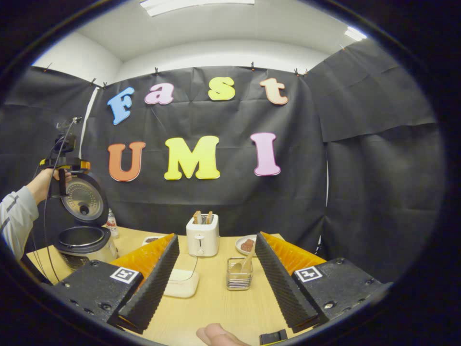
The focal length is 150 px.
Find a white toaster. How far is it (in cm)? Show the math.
Position in the image: (202, 235)
Endpoints: (186, 237), (219, 234)
Size in the image = √((219 - 186)² + (237 - 234)²) = 33 px
Physical size ≈ 13.5 cm
Distance = focal length × physical size / size in the image = 150 × 13.5 / 33 = 61.4 cm
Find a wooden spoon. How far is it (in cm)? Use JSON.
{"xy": [248, 260], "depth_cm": 39.2}
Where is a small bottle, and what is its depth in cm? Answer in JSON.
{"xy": [112, 223], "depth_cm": 66.0}
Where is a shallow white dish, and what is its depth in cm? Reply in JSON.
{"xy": [181, 283], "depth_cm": 35.8}
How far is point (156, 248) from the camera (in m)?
0.11
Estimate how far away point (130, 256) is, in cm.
9.0
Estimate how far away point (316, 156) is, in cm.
89.7
